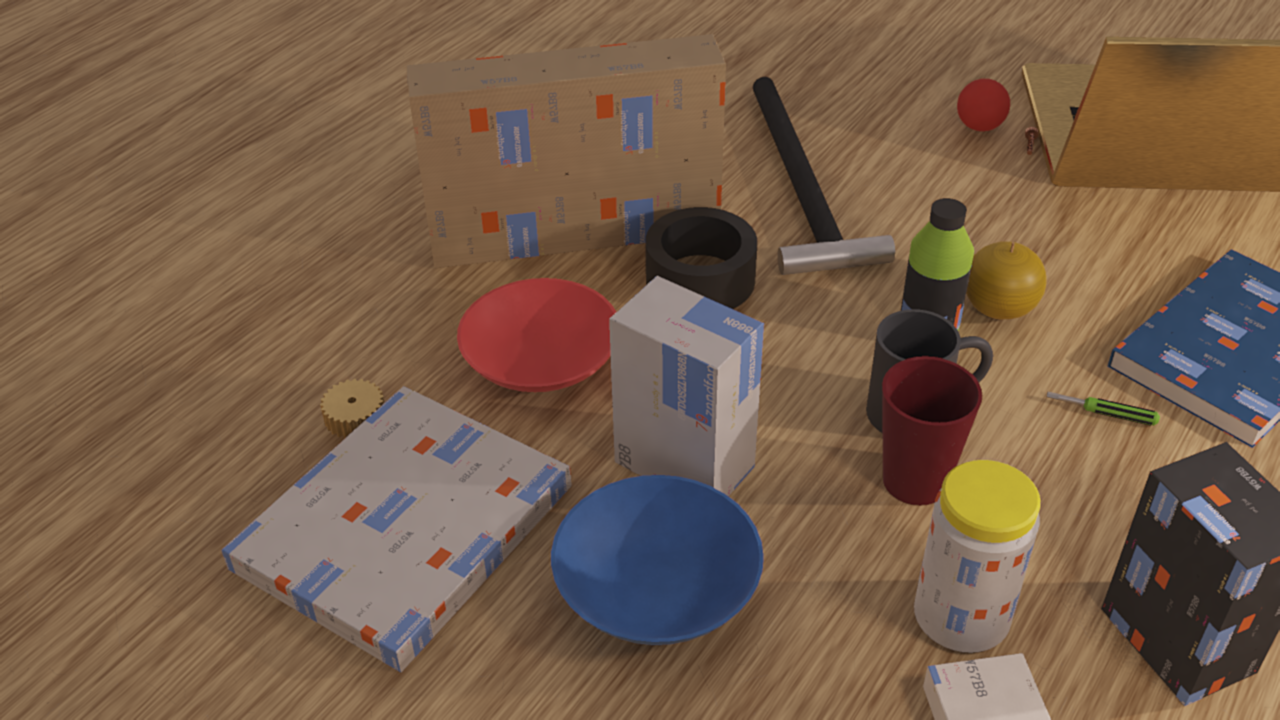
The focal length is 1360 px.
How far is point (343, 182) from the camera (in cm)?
144.3
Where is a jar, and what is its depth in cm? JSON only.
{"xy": [976, 555], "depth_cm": 91.9}
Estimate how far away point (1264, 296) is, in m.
1.254
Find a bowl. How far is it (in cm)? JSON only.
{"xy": [537, 334], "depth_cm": 125.5}
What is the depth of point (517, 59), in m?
1.245
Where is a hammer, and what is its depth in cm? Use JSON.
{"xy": [813, 202], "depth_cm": 136.5}
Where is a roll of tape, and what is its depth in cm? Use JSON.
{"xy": [704, 240], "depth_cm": 133.1}
